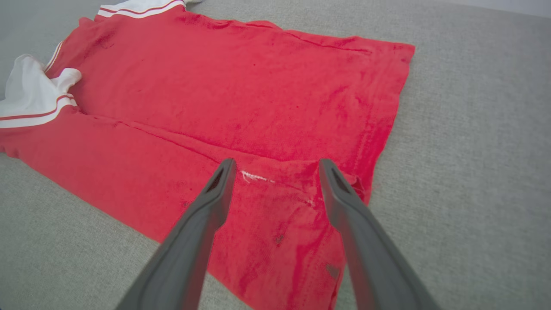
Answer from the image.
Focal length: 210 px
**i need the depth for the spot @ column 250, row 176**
6.2 inches

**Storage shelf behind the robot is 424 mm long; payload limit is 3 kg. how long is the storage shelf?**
The storage shelf is 424 mm long.

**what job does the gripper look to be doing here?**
It looks to be handling a piece of clothing, possibly to fold it.

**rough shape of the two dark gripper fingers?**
long and narrow, with blunt tips

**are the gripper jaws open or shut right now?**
open

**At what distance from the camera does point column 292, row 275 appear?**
5.0 inches

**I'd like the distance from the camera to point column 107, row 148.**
7.5 inches

